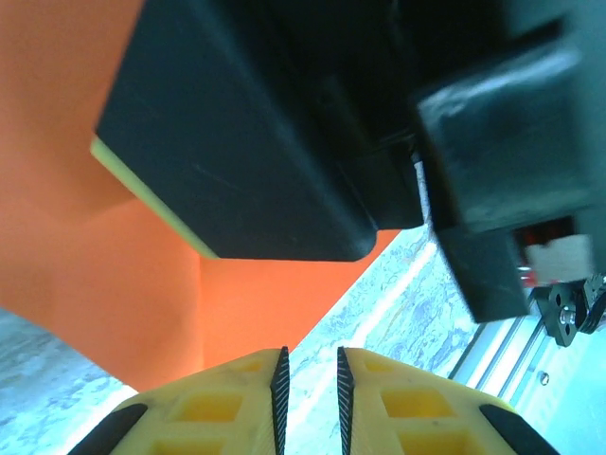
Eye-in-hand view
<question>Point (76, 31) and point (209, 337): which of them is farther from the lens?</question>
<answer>point (209, 337)</answer>
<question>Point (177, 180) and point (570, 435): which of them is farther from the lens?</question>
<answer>point (570, 435)</answer>
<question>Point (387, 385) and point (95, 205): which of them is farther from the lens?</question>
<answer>point (95, 205)</answer>
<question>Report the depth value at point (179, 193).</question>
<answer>approx. 0.072 m</answer>
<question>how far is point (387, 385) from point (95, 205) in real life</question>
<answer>approx. 0.089 m</answer>
